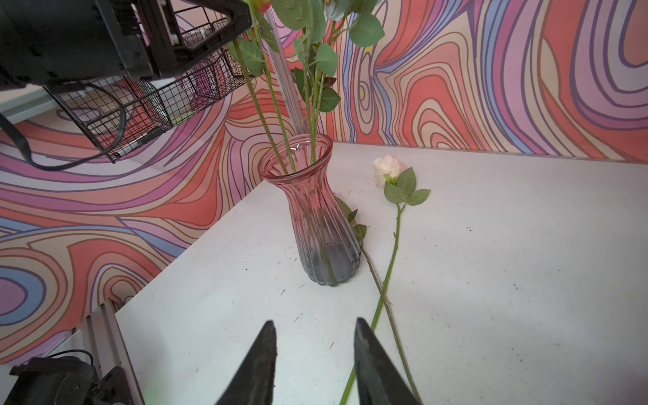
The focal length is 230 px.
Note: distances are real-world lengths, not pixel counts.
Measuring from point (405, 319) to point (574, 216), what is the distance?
0.300 metres

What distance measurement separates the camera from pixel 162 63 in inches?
6.19

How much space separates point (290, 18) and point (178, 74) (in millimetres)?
123

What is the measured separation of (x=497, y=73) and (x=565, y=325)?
0.423 m

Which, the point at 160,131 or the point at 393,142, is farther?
the point at 393,142

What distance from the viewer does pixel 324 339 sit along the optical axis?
323mm

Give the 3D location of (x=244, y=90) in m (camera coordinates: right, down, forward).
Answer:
(-0.202, -0.317, 0.688)

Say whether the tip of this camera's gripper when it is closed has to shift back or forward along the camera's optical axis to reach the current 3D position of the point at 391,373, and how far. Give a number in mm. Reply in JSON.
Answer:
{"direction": "back", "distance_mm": 30}

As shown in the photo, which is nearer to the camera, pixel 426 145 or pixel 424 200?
pixel 424 200

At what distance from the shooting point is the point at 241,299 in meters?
0.418

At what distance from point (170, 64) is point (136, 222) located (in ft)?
1.738

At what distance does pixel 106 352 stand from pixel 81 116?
0.425 metres

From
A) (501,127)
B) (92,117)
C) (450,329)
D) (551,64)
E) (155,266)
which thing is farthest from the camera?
(155,266)

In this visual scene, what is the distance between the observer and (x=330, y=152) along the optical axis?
0.260 metres

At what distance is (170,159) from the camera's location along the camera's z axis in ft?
1.911

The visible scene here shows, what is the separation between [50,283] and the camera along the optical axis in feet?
1.517

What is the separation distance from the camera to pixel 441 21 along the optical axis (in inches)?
17.95

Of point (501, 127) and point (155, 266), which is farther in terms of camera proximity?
point (155, 266)

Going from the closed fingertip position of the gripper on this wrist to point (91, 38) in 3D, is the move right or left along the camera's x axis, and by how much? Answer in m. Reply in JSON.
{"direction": "left", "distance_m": 0.127}

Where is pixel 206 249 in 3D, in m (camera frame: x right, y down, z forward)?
(-0.257, 0.109, 0.560)

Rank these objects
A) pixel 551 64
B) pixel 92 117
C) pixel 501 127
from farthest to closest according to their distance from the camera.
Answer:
pixel 501 127, pixel 92 117, pixel 551 64

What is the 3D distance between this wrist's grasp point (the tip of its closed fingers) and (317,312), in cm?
28.4

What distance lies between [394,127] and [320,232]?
467mm

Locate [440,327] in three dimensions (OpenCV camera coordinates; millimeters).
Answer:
(167, 151, 289)

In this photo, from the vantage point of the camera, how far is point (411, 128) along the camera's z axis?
2.020 ft

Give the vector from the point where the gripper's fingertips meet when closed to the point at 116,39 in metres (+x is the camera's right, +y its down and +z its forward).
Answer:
(-0.107, -0.136, 0.033)

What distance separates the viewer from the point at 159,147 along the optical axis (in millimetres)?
559
